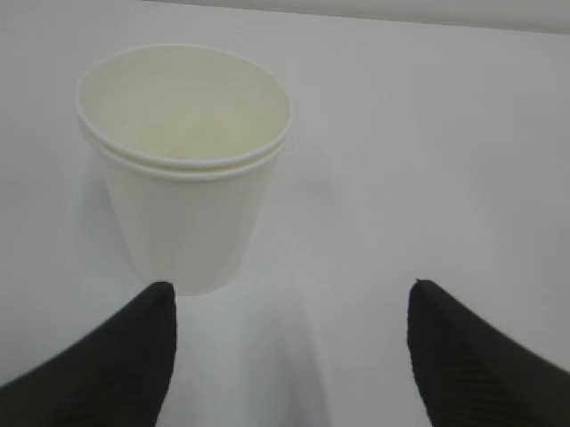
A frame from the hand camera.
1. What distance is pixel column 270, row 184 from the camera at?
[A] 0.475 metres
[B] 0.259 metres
[B]
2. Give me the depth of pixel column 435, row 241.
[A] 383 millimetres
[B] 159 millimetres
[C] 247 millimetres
[C]
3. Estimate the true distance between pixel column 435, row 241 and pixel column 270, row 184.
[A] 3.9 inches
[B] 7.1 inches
[A]
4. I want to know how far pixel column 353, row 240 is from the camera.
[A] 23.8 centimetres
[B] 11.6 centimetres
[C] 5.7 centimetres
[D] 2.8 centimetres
[A]
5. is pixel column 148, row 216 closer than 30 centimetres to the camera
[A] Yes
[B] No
[A]
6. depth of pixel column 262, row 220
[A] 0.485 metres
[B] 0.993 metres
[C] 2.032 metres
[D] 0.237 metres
[D]
